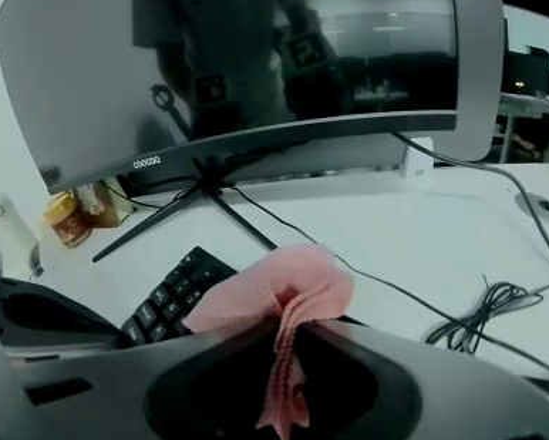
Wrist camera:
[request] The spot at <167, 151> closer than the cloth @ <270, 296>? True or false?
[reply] False
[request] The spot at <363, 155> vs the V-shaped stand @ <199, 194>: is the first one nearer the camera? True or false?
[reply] True
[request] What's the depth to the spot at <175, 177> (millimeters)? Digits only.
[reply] 340
